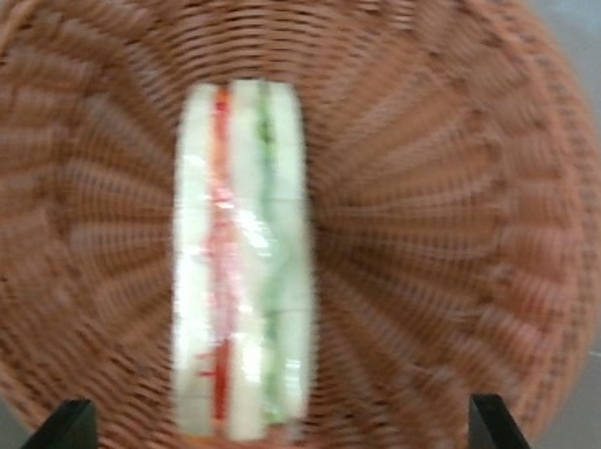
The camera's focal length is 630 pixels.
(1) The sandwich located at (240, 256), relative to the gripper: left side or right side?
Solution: Left
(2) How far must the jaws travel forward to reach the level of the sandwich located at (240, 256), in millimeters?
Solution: 68 millimeters
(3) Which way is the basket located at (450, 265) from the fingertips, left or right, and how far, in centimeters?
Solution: 7.2 centimeters to the right
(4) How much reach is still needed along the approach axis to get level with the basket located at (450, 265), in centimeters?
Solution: 13.5 centimeters
